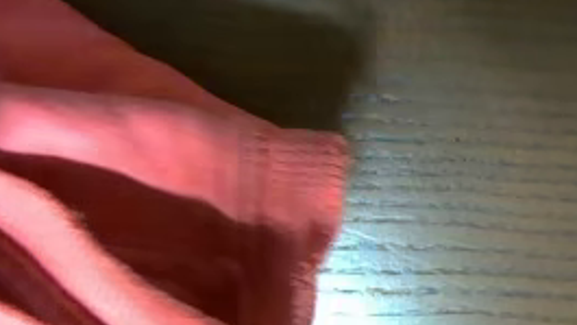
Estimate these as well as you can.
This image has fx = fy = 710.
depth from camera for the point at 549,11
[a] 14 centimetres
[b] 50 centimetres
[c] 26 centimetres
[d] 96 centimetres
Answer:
[a]
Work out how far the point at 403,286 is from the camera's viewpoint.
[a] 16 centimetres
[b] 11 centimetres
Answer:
[a]
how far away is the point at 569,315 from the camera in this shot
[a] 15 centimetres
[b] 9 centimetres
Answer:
[a]
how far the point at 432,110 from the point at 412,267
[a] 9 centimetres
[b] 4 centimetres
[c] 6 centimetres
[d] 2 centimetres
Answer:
[b]
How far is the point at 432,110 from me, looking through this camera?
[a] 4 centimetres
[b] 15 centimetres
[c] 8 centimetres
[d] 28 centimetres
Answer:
[b]
